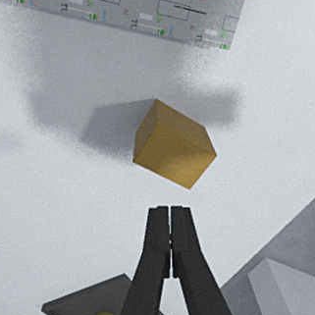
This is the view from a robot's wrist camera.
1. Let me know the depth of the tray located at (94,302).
42.9 centimetres
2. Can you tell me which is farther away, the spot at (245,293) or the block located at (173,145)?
The spot at (245,293)
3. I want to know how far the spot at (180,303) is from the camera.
44.2 centimetres
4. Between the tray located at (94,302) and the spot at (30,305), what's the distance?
10.5 centimetres
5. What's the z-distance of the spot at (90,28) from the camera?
23.8 centimetres
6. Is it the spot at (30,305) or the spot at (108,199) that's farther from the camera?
The spot at (30,305)
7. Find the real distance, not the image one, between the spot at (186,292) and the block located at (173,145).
13.4 centimetres
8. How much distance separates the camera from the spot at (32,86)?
26.1 centimetres
